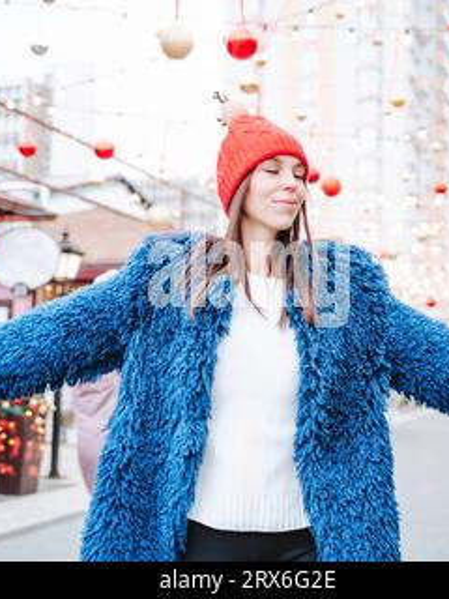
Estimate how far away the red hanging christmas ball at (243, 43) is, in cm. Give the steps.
Endpoints: (224, 43), (258, 43)
True size ≈ 21.7 cm
Apparent size = 258 - 224 = 34 px
Focal length ≈ 740 px
Distance = focal length * true size / apparent size = 740 * 21.7 / 34 = 472.3 cm
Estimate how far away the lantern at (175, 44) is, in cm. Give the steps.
Endpoints: (158, 42), (194, 42)
True size ≈ 22.9 cm
Apparent size = 194 - 158 = 36 px
Distance = focal length * true size / apparent size = 740 * 22.9 / 36 = 470.7 cm
